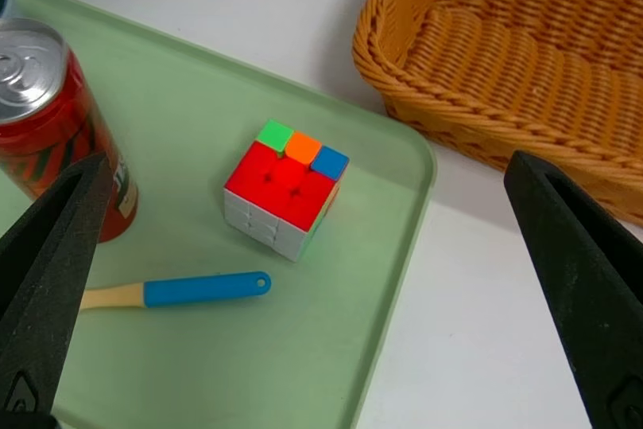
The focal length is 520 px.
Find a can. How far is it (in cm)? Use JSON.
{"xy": [13, 88], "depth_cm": 21.0}
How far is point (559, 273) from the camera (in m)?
0.094
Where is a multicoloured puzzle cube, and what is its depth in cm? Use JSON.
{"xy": [280, 188], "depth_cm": 29.8}
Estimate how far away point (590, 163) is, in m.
0.281
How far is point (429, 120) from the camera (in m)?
0.347
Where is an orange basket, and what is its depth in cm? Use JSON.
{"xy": [560, 42], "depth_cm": 40.9}
